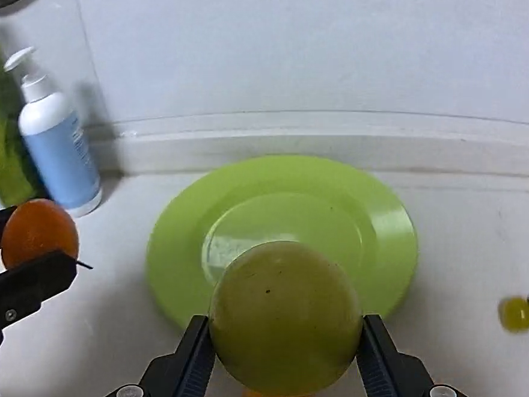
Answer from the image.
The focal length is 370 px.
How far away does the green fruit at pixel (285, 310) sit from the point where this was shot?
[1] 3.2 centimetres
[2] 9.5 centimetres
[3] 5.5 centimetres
2
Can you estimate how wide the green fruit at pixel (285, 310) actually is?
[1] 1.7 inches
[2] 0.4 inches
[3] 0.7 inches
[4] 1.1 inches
1
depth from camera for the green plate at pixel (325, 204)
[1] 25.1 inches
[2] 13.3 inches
2
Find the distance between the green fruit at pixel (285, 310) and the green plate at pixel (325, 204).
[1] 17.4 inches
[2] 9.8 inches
2
